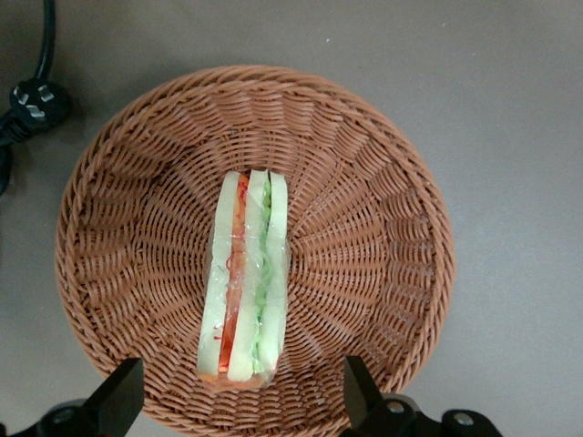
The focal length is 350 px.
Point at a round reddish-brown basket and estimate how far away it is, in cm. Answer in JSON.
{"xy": [371, 272], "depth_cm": 30.1}
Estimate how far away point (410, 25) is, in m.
0.28
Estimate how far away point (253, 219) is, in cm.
24.5
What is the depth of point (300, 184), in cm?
28.7
